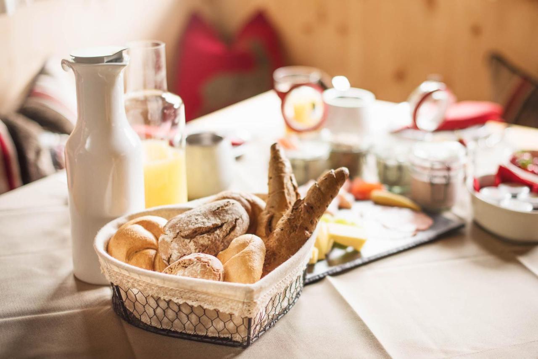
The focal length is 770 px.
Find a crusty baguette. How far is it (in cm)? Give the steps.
Location: (301, 219)
Endpoints: (263, 274), (343, 167)
Span in pixels = √((343 - 263)² + (274 - 167)²) = 134 px
Physical span ≈ 15.6 cm
Depth = focal length · physical span / span in pixels = 770 · 15.6 / 134 = 89.6 cm
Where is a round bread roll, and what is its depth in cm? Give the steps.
Location: (203, 230)
Endpoints: (159, 248), (246, 211)
Span in pixels = √((246 - 159)² + (248 - 211)²) = 95 px
Physical span ≈ 10.9 cm
Depth = focal length · physical span / span in pixels = 770 · 10.9 / 95 = 88.3 cm
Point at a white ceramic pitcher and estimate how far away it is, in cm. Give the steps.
Location: (101, 155)
Endpoints: (96, 282), (104, 48)
Span in pixels = √((104 - 96)² + (282 - 48)²) = 234 px
Physical span ≈ 28.2 cm
Depth = focal length · physical span / span in pixels = 770 · 28.2 / 234 = 92.8 cm
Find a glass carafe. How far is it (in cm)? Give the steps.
Location: (156, 123)
Endpoints: (141, 40), (169, 204)
Span in pixels = √((169 - 141)² + (204 - 40)²) = 166 px
Physical span ≈ 23.8 cm
Depth = focal length · physical span / span in pixels = 770 · 23.8 / 166 = 110.4 cm
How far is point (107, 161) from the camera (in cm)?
92.5
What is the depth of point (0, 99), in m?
1.889
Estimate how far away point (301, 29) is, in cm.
253.3
